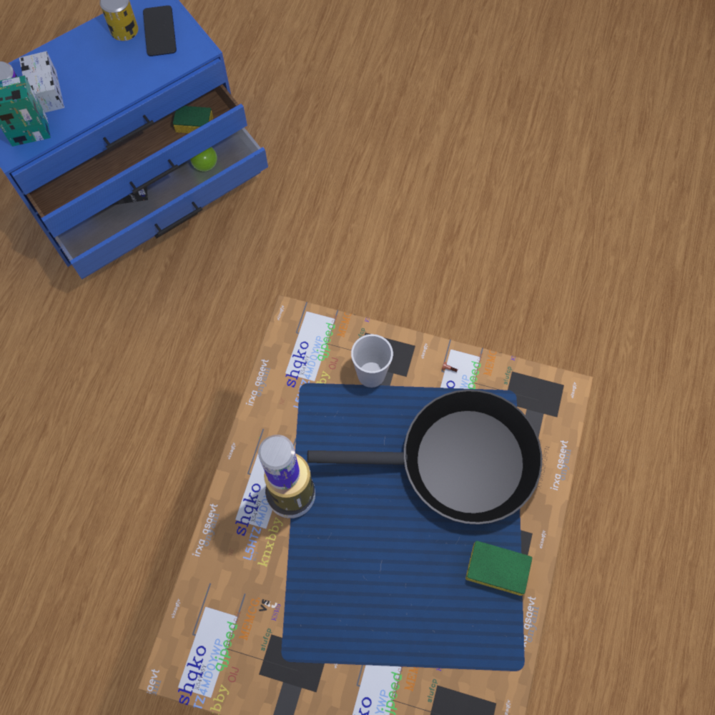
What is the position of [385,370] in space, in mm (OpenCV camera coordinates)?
(50, 23, 1507)

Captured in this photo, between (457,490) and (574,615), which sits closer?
(457,490)

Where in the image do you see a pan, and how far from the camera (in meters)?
(463, 456), 1.530 meters

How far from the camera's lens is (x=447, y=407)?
60.94 inches

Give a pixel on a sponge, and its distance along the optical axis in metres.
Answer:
[499,568], 1.434 metres

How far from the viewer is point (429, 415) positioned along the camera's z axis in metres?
1.536

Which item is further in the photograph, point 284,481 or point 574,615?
point 574,615

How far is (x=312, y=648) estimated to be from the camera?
1.414 m

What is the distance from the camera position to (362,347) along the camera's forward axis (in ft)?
5.041

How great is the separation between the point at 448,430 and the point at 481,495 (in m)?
0.130

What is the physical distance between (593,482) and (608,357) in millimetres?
374

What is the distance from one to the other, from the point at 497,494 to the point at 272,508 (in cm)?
39.3

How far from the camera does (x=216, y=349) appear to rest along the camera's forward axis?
8.124 ft

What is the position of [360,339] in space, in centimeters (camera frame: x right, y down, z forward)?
(0.4, -3.2, 150.5)

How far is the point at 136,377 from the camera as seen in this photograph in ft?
8.022

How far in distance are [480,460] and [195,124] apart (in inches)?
52.67

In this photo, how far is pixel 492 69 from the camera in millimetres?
2844

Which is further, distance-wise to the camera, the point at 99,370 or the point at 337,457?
the point at 99,370

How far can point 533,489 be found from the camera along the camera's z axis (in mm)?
1466
